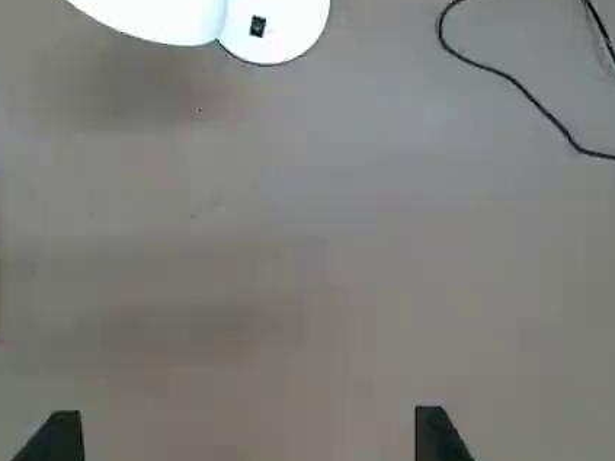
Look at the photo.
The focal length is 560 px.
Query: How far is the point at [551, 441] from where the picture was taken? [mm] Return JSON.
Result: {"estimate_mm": 683}
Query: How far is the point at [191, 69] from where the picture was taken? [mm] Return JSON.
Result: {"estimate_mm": 629}
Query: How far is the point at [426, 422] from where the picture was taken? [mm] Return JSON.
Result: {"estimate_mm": 130}
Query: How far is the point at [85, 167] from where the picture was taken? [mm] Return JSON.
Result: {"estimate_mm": 639}
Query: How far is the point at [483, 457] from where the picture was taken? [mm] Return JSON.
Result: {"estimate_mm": 683}
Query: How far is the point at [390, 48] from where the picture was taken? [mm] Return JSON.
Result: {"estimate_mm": 630}
